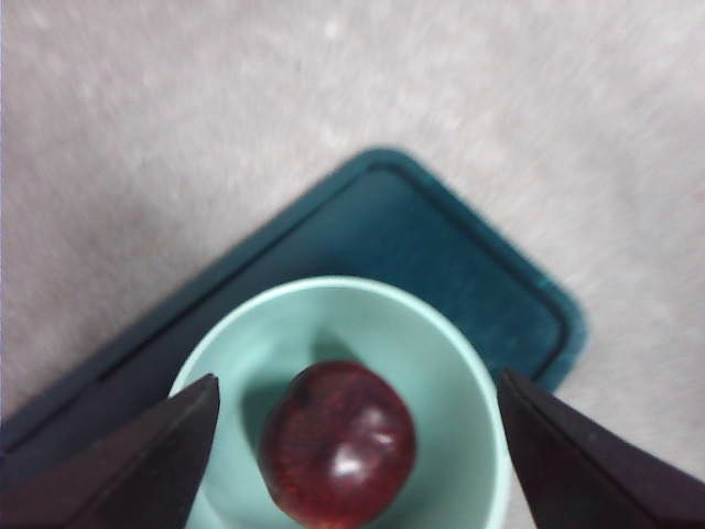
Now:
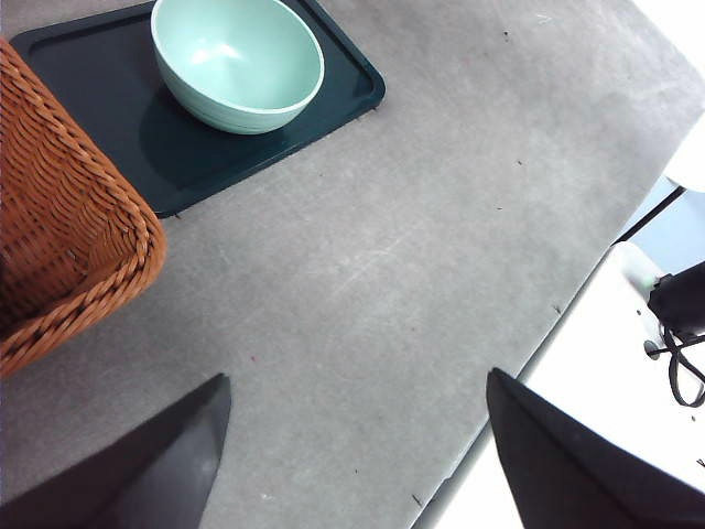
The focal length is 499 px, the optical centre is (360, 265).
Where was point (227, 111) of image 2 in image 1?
out of view
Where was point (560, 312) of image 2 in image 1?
out of view
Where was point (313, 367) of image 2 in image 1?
out of view
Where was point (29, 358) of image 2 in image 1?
out of view
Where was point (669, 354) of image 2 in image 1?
out of view
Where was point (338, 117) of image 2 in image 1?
hidden
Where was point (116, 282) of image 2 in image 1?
out of view
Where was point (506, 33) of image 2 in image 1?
out of view
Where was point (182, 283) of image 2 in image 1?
out of view
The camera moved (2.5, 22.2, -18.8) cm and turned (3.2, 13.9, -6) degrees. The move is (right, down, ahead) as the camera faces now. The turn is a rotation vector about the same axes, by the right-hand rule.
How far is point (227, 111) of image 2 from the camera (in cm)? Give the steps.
Same point in image 1: out of view, so can't triangulate
Estimated depth: about 33.7 cm
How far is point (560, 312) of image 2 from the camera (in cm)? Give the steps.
Same point in image 1: out of view, so can't triangulate
Estimated depth: about 45.3 cm
